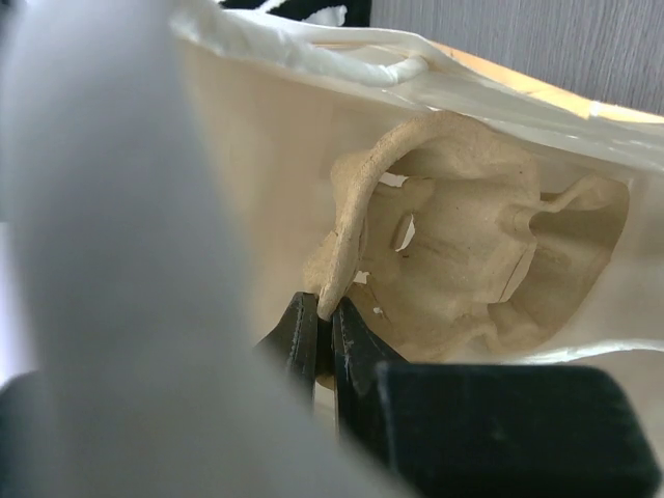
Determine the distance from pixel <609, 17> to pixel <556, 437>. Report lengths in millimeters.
370 millimeters
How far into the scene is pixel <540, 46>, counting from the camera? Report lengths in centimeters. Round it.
33 centimeters
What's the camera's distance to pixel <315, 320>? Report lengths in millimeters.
114 millimeters
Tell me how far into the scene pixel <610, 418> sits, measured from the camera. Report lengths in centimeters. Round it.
3 centimeters
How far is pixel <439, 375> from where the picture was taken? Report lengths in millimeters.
34 millimeters
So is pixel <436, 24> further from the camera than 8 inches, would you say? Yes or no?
yes
